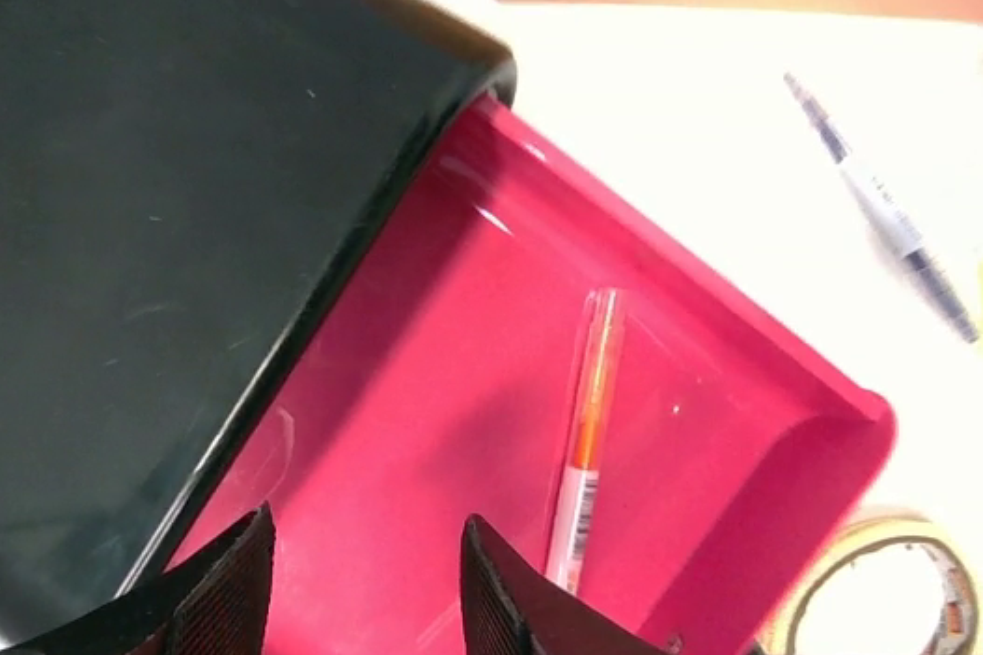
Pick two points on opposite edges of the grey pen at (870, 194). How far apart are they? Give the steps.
Real span ~ 13.7 cm
Endpoints: (783, 77), (977, 338)
Span in pixels = sqrt((977 - 783)**2 + (338 - 77)**2) = 325 px
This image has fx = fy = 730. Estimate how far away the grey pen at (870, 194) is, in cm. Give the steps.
Distance = focal length * real span / span in pixels = 730 * 13.7 / 325 = 30.8 cm
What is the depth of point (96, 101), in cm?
16.3
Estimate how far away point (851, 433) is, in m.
0.19
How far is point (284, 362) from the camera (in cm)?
16.1
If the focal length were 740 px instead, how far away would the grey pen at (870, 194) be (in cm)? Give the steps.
Distance = focal length * real span / span in pixels = 740 * 13.7 / 325 = 31.2 cm
